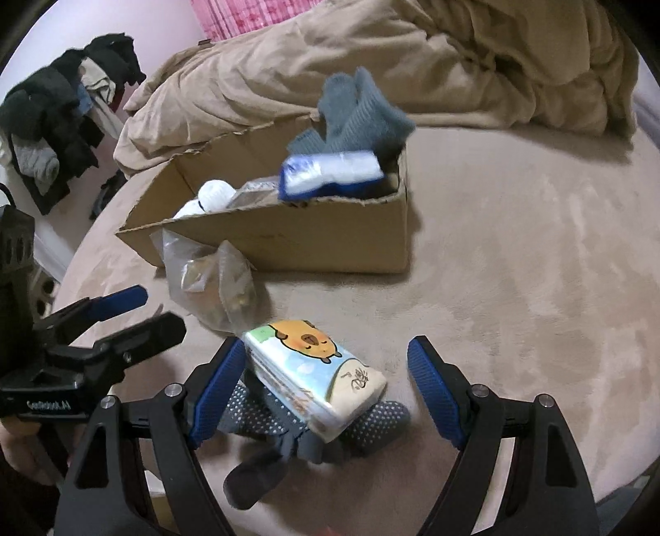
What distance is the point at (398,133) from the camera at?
12.4 cm
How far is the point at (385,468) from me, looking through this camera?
10.4 cm
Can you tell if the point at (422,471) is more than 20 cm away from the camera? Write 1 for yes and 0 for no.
0
